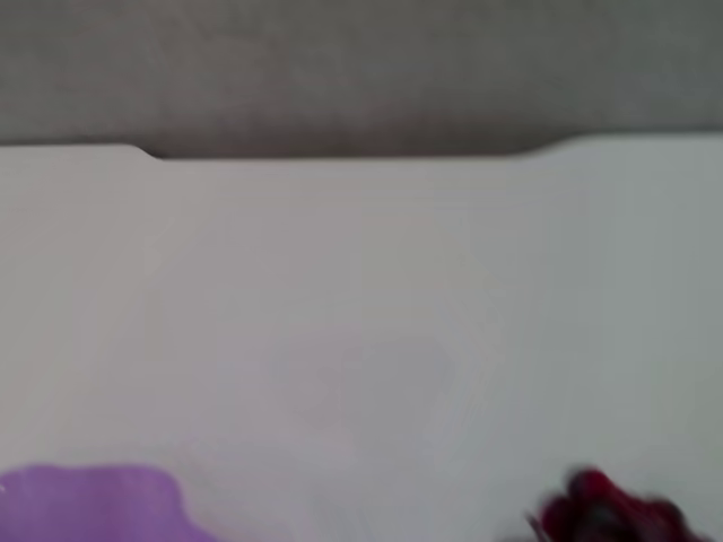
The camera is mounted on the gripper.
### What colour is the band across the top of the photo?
Grey

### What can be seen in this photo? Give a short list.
Large white surface, purple rounded shape, lumpy dark red object, plain background

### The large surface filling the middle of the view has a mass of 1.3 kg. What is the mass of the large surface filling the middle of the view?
1.3 kg

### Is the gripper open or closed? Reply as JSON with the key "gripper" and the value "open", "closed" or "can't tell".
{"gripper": "can't tell"}

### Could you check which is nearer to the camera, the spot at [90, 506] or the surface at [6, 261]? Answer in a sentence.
That's the spot at [90, 506].

